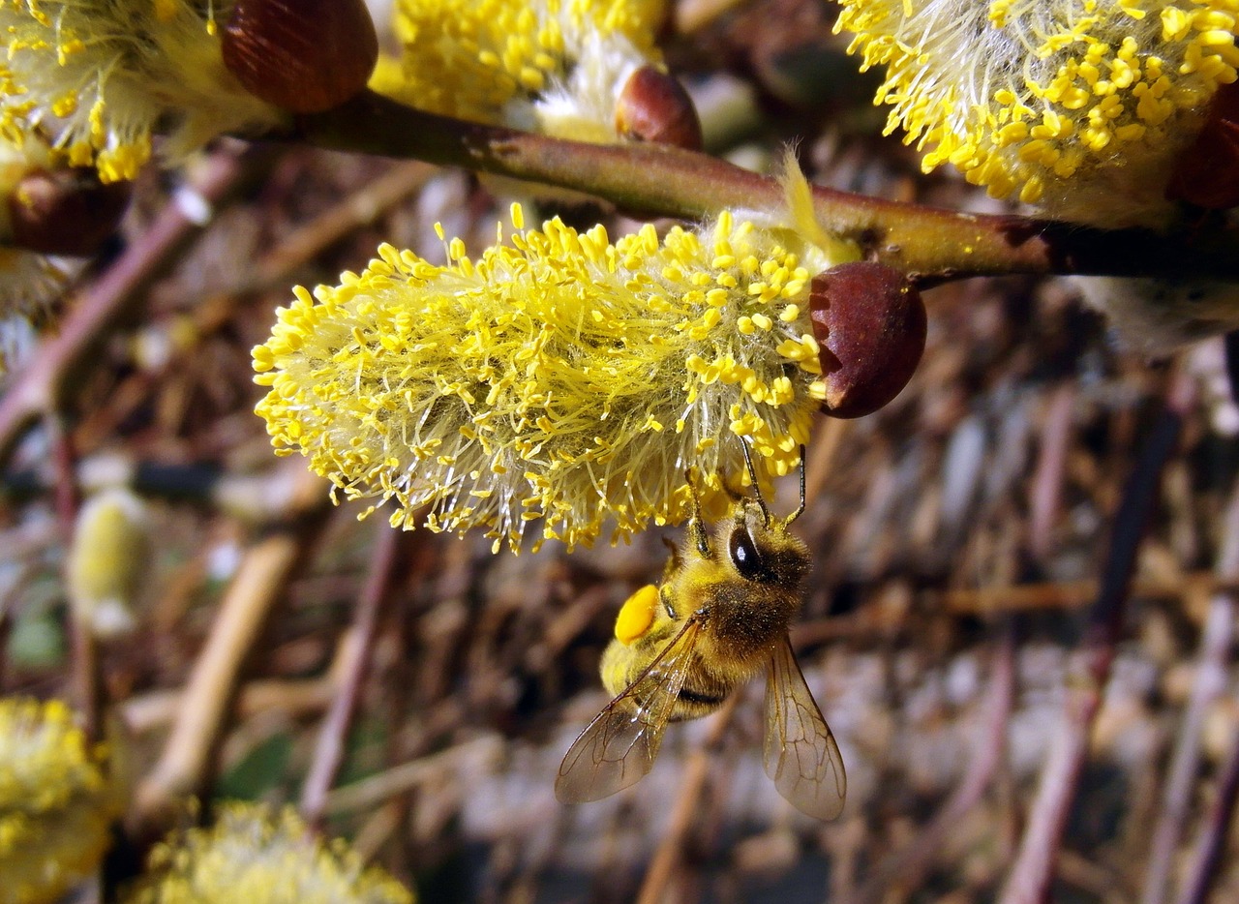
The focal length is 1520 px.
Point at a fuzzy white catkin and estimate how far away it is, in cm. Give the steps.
Position in the image: (108, 561)
Edges: (100, 637), (116, 487)
Size in pixels = √((116 - 100)² + (637 - 487)²) = 151 px
Actual size ≈ 1.0 cm
Depth = focal length × actual size / size in pixels = 1520 × 1.0 / 151 = 10.1 cm
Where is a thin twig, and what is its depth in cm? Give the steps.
Position in the image: (225, 663)
Edges: (142, 833), (314, 479)
Size in pixels = √((314 - 142)² + (833 - 479)²) = 394 px
Actual size ≈ 2.8 cm
Depth = focal length × actual size / size in pixels = 1520 × 2.8 / 394 = 10.8 cm
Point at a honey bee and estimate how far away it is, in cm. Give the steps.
Position in the image: (711, 661)
Edges: (607, 796), (800, 450)
Size in pixels = √((800 - 607)² + (796 - 450)²) = 396 px
Actual size ≈ 1.7 cm
Depth = focal length × actual size / size in pixels = 1520 × 1.7 / 396 = 6.5 cm
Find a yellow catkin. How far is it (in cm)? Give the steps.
Position in the image: (552, 376)
Edges: (259, 406), (814, 346)
Size in pixels = √((814 - 259)² + (406 - 346)²) = 558 px
Actual size ≈ 2.0 cm
Depth = focal length × actual size / size in pixels = 1520 × 2.0 / 558 = 5.4 cm
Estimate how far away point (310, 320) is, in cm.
5.4
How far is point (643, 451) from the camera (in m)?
0.06
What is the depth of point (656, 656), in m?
0.07
